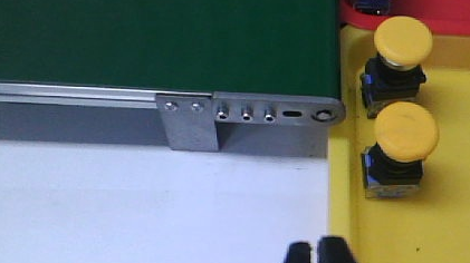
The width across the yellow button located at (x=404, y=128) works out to 4 centimetres.
